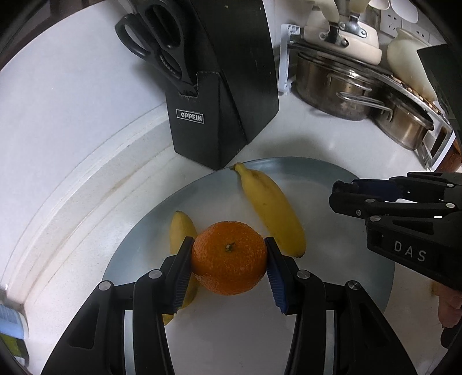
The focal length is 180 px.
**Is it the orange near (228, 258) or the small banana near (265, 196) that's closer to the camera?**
The orange

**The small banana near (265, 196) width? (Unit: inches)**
1.2 in

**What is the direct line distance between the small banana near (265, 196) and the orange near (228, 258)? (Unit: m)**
0.080 m

